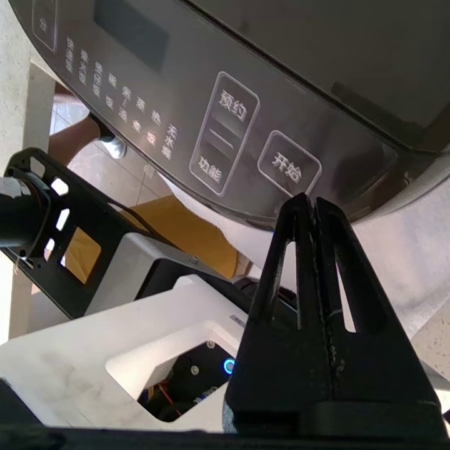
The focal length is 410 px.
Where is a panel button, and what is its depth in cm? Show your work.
Location: (289, 166)
Edge pixels: (263, 148), (314, 184)
Size in pixels = √((314 − 263)² + (184 − 148)²) = 62 px
Physical size ≈ 2.3 cm
Distance = focal length × physical size / size in pixels = 410 × 2.3 / 62 = 15.2 cm
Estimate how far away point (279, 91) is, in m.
0.139
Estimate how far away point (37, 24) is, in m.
0.198
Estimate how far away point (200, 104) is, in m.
0.159
